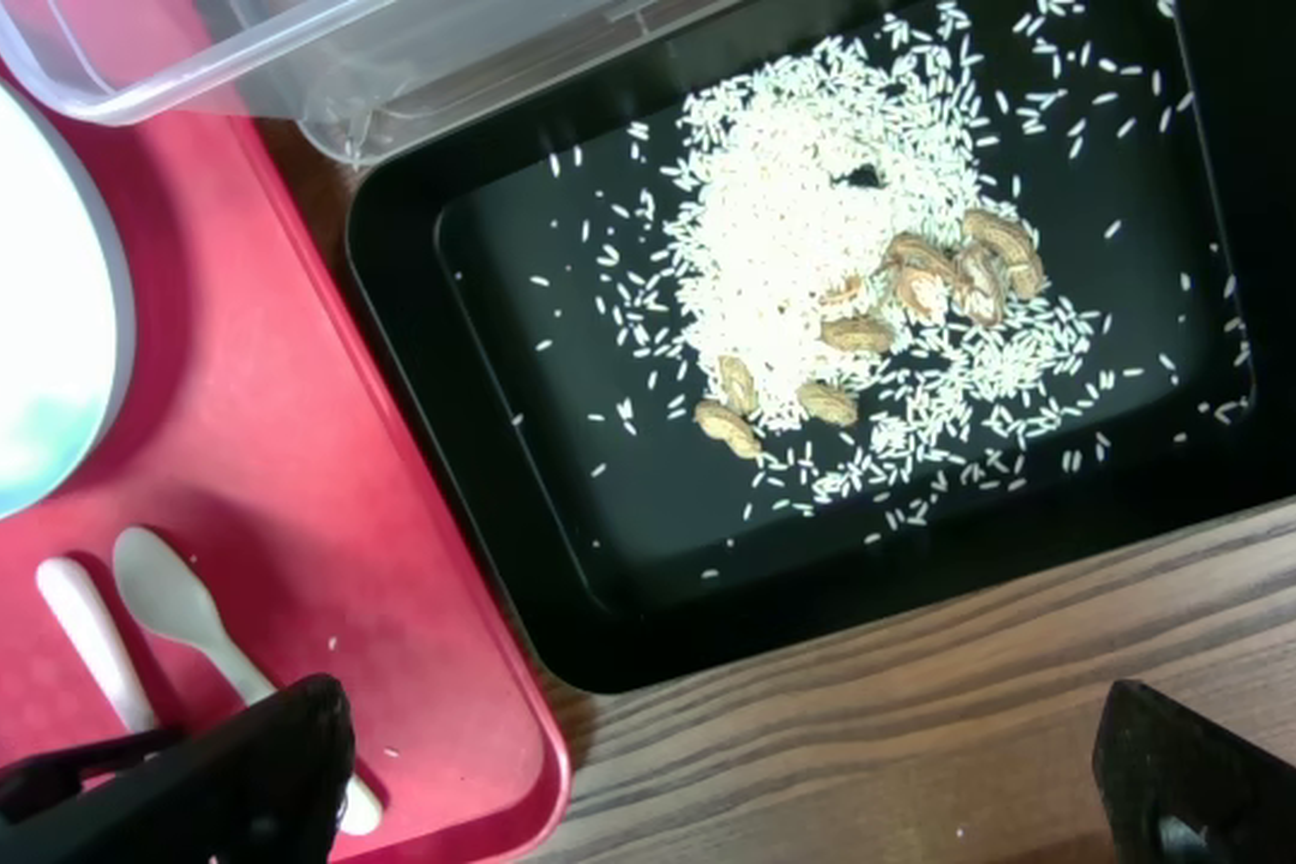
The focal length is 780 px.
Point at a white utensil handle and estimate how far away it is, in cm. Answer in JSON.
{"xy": [66, 586], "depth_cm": 31.0}
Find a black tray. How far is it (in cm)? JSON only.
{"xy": [598, 550], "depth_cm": 29.4}
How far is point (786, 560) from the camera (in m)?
0.289
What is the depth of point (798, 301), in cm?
25.7
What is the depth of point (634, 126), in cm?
25.3
